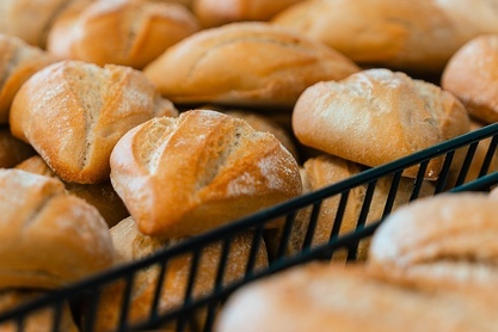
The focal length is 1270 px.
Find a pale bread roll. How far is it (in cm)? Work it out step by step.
Location: (246, 66)
Edges: (143, 71), (354, 63)
Apparent size = sqrt((354 - 143)^2 + (71 - 63)^2) = 211 px
Real size: about 12.9 cm
Distance = focal length * real size / apparent size = 1270 * 12.9 / 211 = 77.6 cm
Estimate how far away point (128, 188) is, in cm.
66.3
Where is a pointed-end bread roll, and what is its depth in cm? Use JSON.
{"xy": [11, 232], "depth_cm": 59.6}
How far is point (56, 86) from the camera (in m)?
0.73
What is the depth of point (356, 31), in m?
0.83
